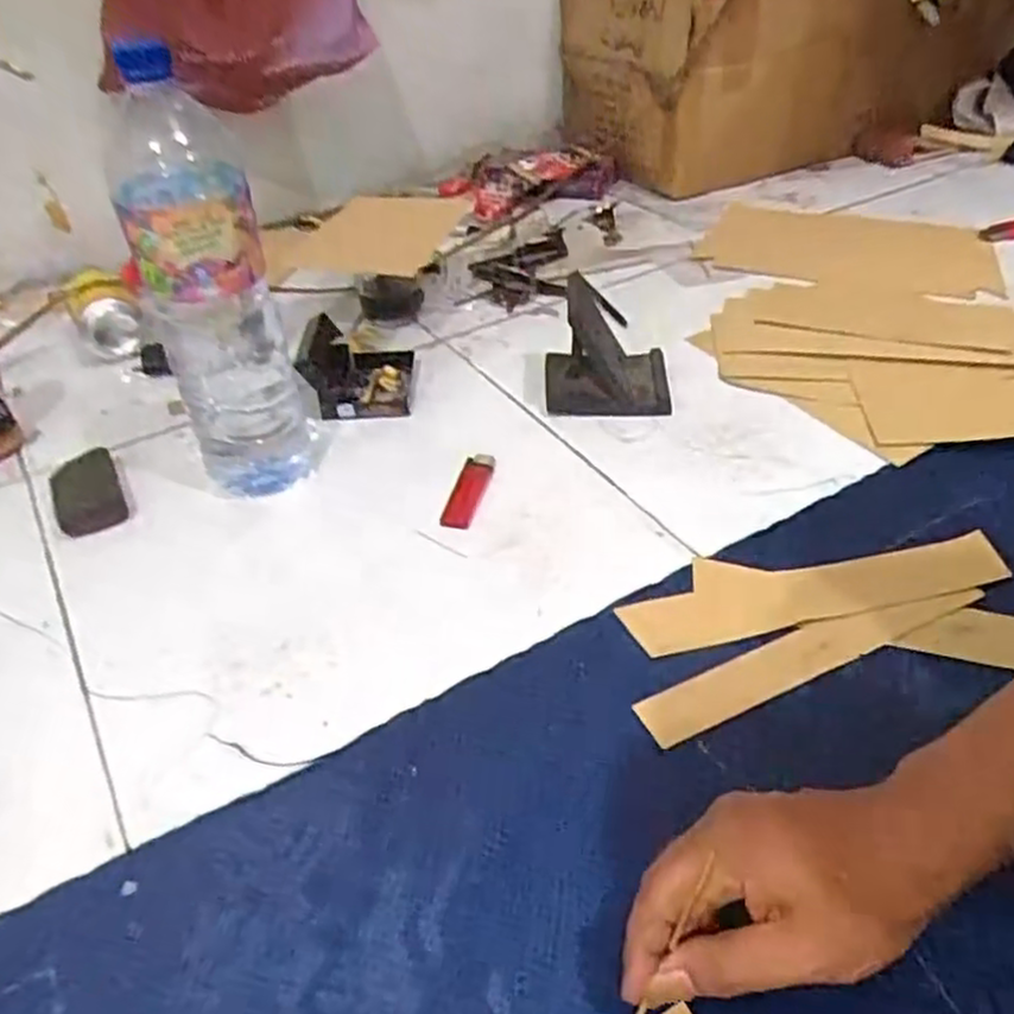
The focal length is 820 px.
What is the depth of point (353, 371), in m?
0.728
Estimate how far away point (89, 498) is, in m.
0.656
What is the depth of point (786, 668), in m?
0.513
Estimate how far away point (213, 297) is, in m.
0.545
